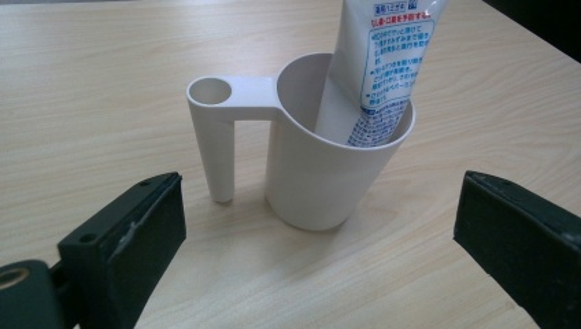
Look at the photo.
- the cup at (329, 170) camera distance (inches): 6.0
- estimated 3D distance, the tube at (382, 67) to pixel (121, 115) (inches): 8.7
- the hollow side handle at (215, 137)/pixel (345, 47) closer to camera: pixel (345, 47)
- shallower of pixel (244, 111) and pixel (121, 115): pixel (244, 111)
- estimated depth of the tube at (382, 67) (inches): 5.0
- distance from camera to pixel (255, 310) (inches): 7.0
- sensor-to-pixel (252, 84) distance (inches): 5.8
